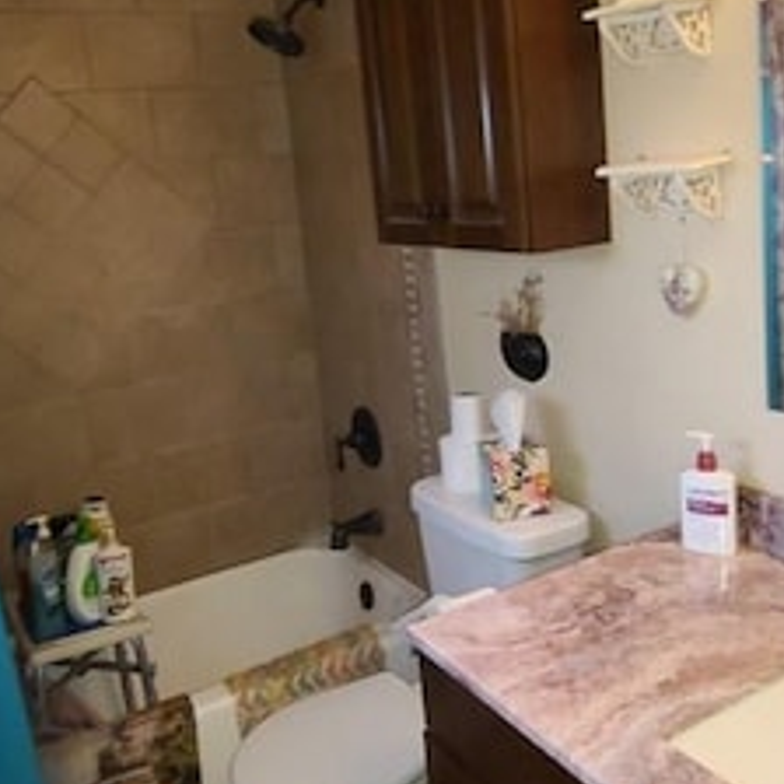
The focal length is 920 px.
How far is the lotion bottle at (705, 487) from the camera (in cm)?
141.4
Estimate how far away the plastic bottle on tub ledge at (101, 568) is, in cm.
211.5
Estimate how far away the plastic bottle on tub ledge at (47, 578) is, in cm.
210.9
